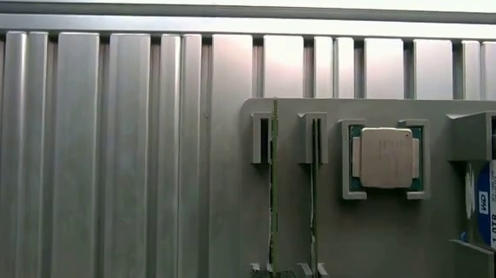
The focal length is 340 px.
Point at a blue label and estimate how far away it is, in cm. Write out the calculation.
Position in the image: (482, 183)
Edge pixels: (482, 168), (482, 238)
Size in the image = 238 - 168 = 70 px
True size: about 4.8 cm
Distance = focal length * true size / size in the image = 340 * 4.8 / 70 = 23.3 cm
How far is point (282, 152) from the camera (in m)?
0.26
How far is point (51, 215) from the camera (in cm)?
25.8
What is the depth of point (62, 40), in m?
0.26
